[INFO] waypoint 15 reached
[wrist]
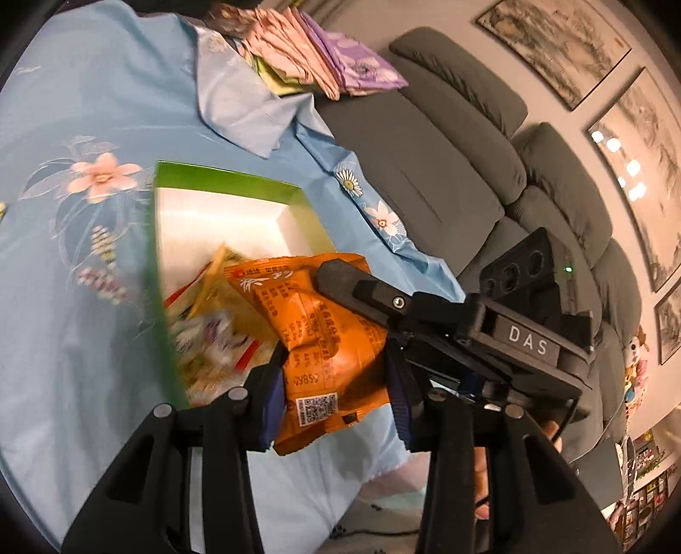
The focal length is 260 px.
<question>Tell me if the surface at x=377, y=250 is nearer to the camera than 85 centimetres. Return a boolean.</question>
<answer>True</answer>
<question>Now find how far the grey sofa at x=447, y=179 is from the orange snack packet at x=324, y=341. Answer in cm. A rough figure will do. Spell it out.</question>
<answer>Sixty-nine centimetres.</answer>
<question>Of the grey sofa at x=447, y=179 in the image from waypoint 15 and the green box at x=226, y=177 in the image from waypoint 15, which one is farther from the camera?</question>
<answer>The grey sofa.</answer>
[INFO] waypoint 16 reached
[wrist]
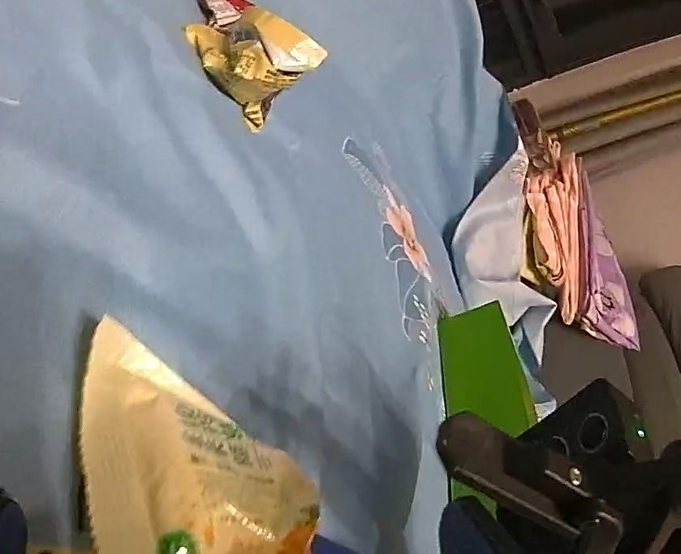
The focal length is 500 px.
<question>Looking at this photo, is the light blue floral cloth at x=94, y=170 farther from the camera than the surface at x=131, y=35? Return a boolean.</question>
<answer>False</answer>
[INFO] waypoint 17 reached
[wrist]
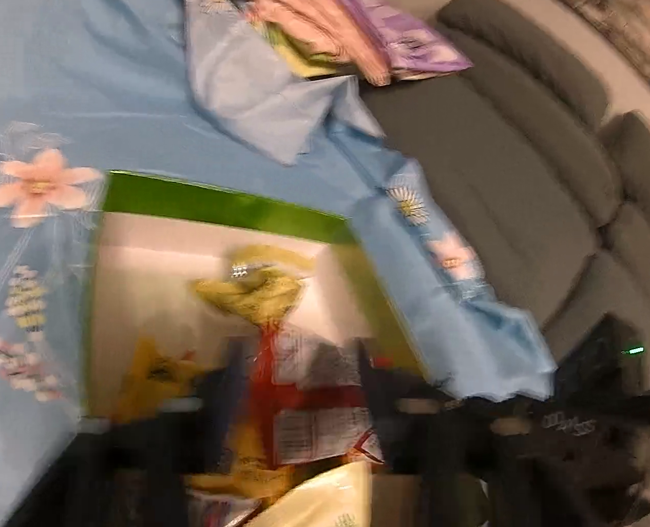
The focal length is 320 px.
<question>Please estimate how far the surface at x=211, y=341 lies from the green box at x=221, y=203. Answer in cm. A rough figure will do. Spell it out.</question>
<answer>Ten centimetres.</answer>
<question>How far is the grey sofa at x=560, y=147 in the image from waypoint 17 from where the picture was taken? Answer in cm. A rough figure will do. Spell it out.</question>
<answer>Fifty-five centimetres.</answer>
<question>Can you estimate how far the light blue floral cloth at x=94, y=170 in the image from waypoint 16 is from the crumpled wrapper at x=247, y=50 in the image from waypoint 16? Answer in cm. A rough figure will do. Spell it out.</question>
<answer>Fourteen centimetres.</answer>
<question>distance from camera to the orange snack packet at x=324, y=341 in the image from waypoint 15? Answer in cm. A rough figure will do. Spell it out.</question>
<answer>Ten centimetres.</answer>
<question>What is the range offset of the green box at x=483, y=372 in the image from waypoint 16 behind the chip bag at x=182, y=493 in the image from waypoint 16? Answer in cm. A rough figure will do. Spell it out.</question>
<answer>Thirty-four centimetres.</answer>
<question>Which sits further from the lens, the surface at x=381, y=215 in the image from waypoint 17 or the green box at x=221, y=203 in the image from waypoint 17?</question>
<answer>The surface at x=381, y=215 in the image from waypoint 17.</answer>
